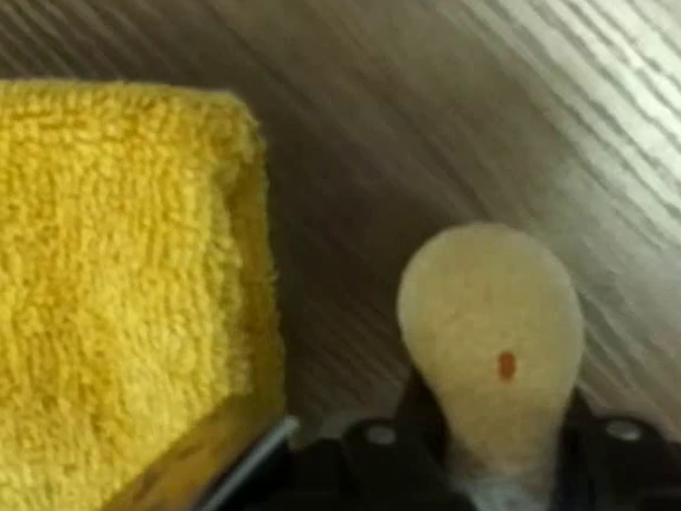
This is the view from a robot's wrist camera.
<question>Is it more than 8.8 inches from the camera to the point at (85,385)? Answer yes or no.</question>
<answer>No.</answer>
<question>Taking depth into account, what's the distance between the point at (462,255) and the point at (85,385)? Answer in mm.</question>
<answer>Estimated: 67 millimetres.</answer>
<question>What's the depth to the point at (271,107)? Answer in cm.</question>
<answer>15.4 centimetres, roughly.</answer>
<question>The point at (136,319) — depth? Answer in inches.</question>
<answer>The point at (136,319) sits about 5.6 inches away.</answer>
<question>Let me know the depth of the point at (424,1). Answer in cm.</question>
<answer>About 15.0 centimetres from the camera.</answer>
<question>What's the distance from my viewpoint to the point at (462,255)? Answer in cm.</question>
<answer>Approximately 14.4 centimetres.</answer>
